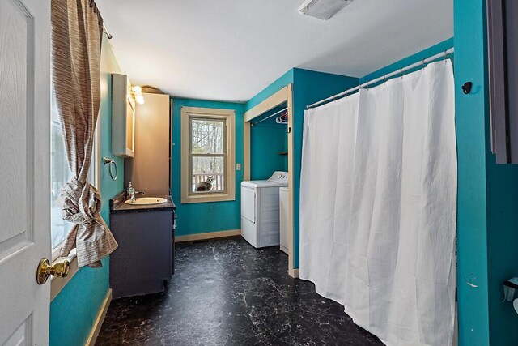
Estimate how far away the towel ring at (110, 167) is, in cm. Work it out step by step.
Endpoints: (104, 157), (115, 180)
Real size ≈ 23.1 cm
Size in pixels = sqrt((115 - 104)^2 + (180 - 157)^2) = 25 px
Focal length ≈ 240 px
Depth = focal length * real size / size in pixels = 240 * 23.1 / 25 = 221.8 cm
